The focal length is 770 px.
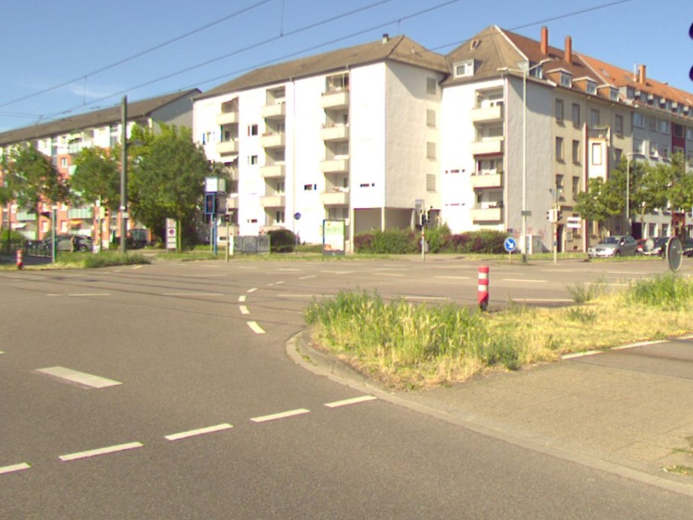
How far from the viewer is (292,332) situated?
11.4m

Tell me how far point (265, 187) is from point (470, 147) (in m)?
20.1

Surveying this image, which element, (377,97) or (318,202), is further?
(318,202)

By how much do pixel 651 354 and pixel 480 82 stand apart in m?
54.6

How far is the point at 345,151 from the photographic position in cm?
6458

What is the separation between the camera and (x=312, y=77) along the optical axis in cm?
6502

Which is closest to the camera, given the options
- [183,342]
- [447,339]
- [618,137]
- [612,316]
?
[447,339]

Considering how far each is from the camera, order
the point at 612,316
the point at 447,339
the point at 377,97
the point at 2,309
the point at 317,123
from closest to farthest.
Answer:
the point at 447,339, the point at 612,316, the point at 2,309, the point at 377,97, the point at 317,123

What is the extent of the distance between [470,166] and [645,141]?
83.4ft

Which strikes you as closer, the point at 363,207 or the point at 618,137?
the point at 363,207

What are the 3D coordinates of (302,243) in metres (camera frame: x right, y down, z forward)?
(-3.63, -1.46, 66.76)

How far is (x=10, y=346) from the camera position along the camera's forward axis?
10676mm

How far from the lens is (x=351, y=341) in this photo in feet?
29.3

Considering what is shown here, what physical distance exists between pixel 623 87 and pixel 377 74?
1201 inches

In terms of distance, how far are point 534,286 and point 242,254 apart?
114 ft

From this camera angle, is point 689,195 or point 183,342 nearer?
point 183,342

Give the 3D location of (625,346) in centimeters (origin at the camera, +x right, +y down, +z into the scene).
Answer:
(342, 103, 910)

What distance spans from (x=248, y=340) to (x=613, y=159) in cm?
6754

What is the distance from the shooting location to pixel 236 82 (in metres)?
79.9

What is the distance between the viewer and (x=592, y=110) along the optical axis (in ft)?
226

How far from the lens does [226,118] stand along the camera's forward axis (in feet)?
243

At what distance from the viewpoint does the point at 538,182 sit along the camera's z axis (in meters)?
62.5

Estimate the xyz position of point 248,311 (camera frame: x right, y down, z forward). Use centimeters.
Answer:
(-181, 93, 1479)
